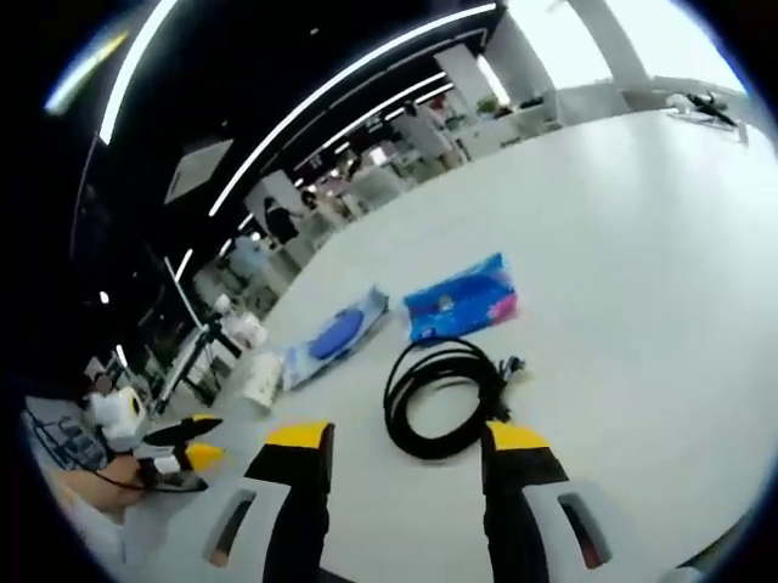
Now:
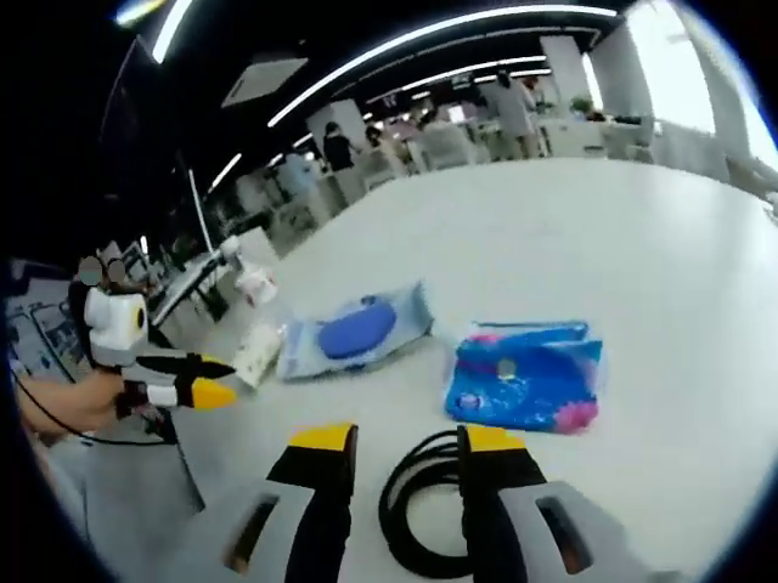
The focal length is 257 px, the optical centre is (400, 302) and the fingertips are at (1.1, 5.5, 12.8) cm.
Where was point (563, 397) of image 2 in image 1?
[490, 301]
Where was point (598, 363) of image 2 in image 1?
[508, 268]
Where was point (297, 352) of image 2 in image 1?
[296, 367]
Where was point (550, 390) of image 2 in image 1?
[479, 301]
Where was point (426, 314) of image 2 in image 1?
[382, 298]
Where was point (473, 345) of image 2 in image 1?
[417, 295]
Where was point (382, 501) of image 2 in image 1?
[386, 411]
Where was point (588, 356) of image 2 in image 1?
[498, 267]
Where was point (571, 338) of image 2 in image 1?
[487, 263]
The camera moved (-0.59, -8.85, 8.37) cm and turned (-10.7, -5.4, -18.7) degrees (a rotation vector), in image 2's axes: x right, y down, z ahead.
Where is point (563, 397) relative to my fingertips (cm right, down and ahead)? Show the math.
Match in image 1: (490, 301)
Lens distortion: too large to triangulate
Depth: about 16.3 cm
Right of the camera: about 12.8 cm
Down from the camera: about 7.5 cm
Offset = (right, down, depth) - fingertips = (12.8, 7.5, 16.3) - (1.1, 5.5, 12.8) = (11.7, 2.0, 3.5) cm
Between the fingers? no
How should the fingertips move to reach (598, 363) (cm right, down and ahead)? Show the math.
Match in image 1: (508, 268)
Lens distortion: too large to triangulate
Depth: about 15.2 cm
Right of the camera: about 15.3 cm
Down from the camera: about 4.7 cm
Offset = (right, down, depth) - fingertips = (15.3, 4.7, 15.2) - (1.1, 5.5, 12.8) = (14.2, -0.8, 2.4) cm
Between the fingers? no
